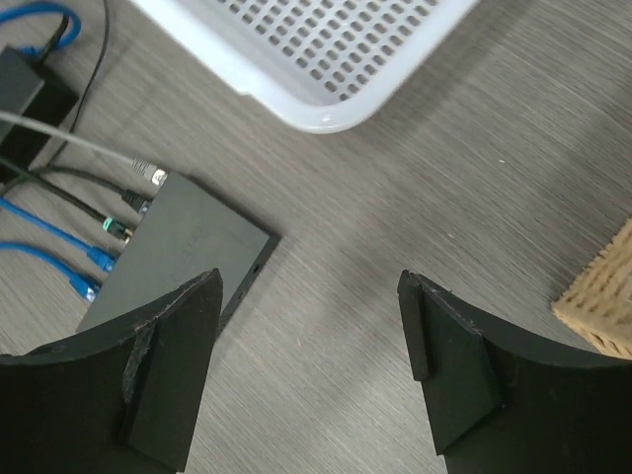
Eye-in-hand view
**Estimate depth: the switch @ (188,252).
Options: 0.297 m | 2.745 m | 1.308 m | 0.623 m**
0.297 m

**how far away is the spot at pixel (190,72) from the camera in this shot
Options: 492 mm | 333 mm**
333 mm

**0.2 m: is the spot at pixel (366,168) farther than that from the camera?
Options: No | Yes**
Yes

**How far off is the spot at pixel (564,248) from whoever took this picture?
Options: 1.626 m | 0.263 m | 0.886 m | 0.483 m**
0.263 m

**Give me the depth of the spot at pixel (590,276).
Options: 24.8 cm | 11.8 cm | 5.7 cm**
24.8 cm

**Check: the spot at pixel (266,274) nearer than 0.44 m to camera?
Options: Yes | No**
Yes

